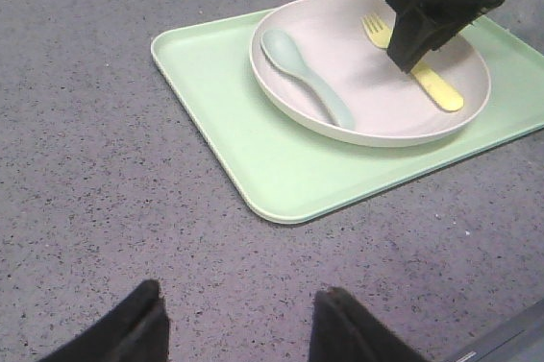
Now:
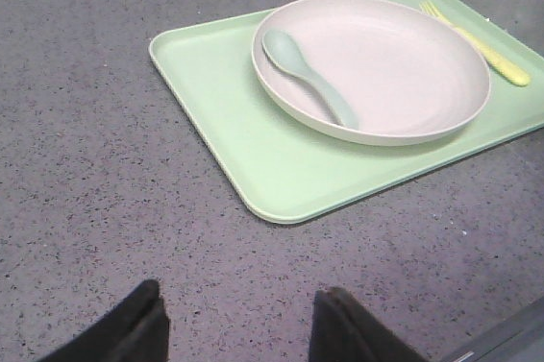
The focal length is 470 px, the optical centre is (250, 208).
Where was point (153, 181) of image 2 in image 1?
[155, 180]
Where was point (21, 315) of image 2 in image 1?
[23, 315]
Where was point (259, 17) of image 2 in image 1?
[258, 17]
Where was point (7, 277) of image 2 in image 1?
[9, 277]
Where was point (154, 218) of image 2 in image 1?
[156, 218]
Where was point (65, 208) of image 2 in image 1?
[67, 208]
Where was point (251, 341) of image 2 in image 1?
[253, 341]
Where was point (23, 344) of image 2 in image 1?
[25, 344]
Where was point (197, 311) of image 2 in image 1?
[199, 311]
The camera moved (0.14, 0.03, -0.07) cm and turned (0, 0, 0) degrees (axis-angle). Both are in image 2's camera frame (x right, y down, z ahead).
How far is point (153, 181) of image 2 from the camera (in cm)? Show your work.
Match in image 1: (155, 180)
Lens distortion: small
Corrected for the turn = (155, 180) rotated by (0, 0, 0) degrees = (155, 180)
Disparity in x = 155 - 153 = 2 px, too small to triangulate
Depth by eye ~ 37.2 cm
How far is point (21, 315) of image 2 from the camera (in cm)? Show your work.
Match in image 1: (23, 315)
Lens distortion: small
Corrected for the turn = (23, 315) rotated by (0, 0, 0) degrees = (23, 315)
Disparity in x = 23 - 21 = 2 px, too small to triangulate
Depth by eye ~ 29.6 cm
